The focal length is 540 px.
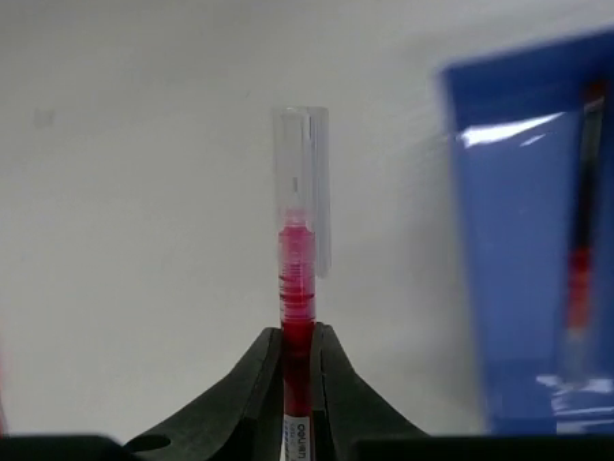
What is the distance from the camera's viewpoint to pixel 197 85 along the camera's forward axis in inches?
12.81

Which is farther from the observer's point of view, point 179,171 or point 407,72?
point 179,171

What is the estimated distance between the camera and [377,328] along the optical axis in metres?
0.288

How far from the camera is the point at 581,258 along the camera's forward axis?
0.827 feet

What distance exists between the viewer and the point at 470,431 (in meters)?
0.271

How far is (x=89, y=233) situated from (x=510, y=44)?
0.271 meters

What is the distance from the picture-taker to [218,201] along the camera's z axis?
1.049 ft

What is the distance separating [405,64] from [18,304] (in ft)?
0.974

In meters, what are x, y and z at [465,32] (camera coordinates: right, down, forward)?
(0.080, -0.099, 0.275)

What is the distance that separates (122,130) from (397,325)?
207mm

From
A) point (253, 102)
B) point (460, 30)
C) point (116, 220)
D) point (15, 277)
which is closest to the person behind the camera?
point (460, 30)

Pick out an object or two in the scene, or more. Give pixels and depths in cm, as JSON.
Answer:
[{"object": "dark blue tray", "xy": [521, 280], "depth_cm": 26.0}, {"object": "red pen", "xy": [292, 280], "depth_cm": 12.9}]

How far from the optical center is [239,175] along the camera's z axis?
0.315 metres

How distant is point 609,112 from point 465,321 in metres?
0.119

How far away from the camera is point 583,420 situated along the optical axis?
0.250 meters

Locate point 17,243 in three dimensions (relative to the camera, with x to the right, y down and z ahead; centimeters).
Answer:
(-19.8, 0.9, 37.0)

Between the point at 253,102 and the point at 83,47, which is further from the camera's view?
the point at 83,47

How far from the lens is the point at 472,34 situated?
27.4cm
